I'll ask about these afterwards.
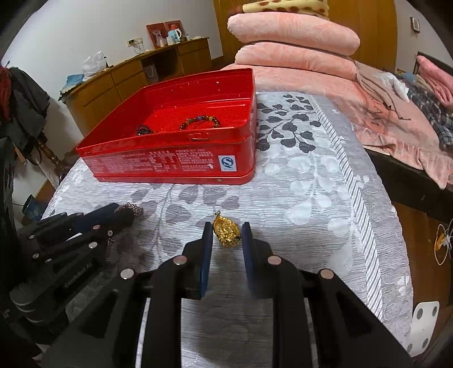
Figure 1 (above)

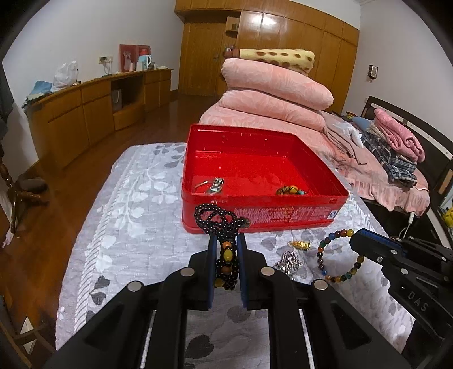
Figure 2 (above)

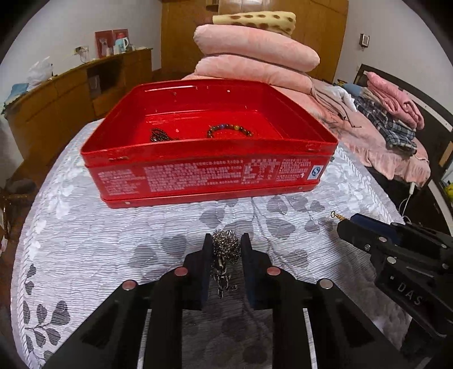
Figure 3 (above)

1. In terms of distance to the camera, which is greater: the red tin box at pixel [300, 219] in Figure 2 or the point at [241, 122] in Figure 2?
point at [241, 122] in Figure 2
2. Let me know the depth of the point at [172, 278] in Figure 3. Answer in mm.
69
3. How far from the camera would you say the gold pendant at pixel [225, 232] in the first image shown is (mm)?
118
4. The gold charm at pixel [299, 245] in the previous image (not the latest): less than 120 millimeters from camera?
no
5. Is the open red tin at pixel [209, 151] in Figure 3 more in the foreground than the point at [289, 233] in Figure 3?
yes
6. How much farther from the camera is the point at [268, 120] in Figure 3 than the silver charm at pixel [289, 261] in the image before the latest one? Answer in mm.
107
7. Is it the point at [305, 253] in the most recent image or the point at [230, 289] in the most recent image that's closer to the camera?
point at [230, 289] in the most recent image
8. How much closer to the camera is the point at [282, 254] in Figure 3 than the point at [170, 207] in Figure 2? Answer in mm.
112
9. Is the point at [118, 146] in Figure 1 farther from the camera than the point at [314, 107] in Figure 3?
no
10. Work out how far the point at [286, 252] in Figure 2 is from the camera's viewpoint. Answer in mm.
211
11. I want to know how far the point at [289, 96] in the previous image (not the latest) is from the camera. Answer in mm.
791
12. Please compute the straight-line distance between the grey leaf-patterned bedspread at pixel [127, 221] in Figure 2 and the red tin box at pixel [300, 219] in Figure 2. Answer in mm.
244
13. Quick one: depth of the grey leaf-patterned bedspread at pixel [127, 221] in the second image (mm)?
214
